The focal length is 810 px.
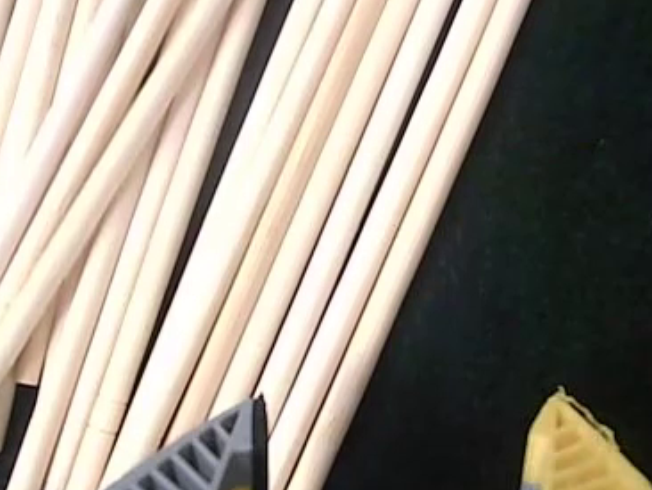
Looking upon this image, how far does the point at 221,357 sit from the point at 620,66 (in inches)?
3.52

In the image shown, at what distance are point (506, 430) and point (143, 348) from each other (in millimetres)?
70

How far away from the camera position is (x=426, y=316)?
0.146 m

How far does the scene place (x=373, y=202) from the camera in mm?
154

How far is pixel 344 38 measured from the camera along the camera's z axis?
158mm

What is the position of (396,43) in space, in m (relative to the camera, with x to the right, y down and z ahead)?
(0.013, -0.038, 0.157)

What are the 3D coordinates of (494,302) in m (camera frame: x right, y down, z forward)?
(0.030, 0.010, 0.145)

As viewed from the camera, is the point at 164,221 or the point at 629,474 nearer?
the point at 629,474

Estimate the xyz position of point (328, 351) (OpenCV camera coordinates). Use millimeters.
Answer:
(1, 20, 147)

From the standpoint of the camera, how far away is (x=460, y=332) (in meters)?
0.145

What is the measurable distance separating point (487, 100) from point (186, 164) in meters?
0.059

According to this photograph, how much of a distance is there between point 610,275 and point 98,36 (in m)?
0.108

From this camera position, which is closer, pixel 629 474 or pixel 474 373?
pixel 629 474

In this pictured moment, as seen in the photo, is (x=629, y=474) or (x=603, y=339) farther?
(x=603, y=339)

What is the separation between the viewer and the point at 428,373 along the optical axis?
0.144m

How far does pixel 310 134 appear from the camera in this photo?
0.512 feet

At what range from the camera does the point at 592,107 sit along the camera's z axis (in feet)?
0.488

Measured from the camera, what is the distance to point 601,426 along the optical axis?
0.137m

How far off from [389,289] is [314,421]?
0.028m

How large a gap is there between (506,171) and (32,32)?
0.102 meters

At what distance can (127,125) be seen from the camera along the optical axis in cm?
16.1
